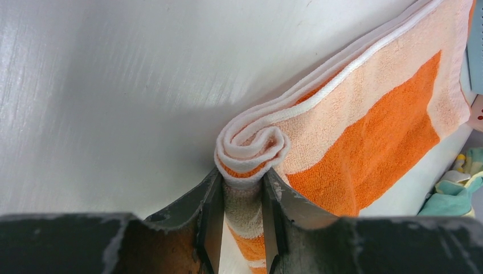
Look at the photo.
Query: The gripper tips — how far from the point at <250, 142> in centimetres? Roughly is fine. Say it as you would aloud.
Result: Two centimetres
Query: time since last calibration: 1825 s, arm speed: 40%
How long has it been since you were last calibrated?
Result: 1825 s
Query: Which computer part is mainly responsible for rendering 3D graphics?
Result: The graphics card (GPU)
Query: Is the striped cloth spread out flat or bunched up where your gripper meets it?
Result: Bunched up and folded
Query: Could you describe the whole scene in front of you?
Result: My dark gripper fingers are at a folded cloth with orange and pale peach stripes, which lies on a smooth, light grey surface. Along the right edge, a greenish fabric item with some yellow and part of a light blue object are partly in view.
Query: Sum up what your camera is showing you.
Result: A gripper is at the folded end of a striped cloth on a plain, light-coloured surface.
